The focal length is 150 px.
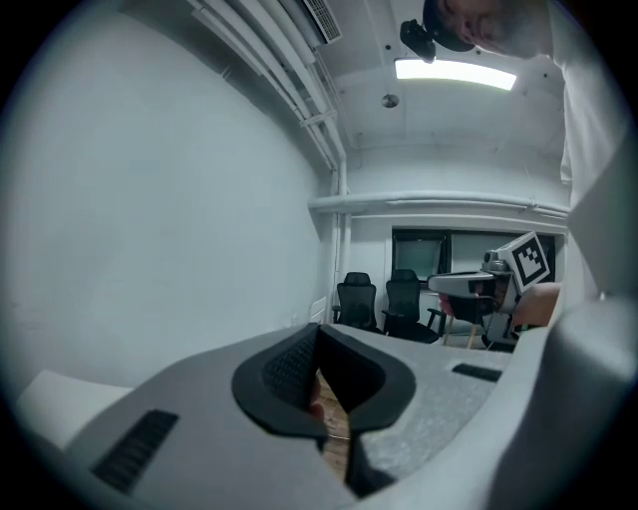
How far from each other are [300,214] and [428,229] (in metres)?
2.04

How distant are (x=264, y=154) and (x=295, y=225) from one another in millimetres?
870

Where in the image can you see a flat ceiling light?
[454, 71]

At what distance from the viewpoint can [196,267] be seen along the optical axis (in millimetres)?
779

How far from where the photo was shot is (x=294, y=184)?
69.90 inches

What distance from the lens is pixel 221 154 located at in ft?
2.84

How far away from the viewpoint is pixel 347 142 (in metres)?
2.17

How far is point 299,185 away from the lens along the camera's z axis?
1881mm

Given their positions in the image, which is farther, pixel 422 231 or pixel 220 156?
pixel 422 231

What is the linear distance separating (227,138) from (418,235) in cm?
273.5

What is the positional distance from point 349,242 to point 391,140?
1.92m

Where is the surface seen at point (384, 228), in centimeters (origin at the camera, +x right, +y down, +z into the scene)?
(102.9, -37.0, 219.2)

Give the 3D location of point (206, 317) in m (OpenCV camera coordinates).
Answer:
(-0.737, 0.433, 0.819)

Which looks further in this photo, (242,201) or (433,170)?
(433,170)

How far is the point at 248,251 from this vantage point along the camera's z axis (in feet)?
3.86

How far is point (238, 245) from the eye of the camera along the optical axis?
3.548 feet

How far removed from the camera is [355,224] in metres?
2.35

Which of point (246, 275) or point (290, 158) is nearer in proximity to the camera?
point (246, 275)
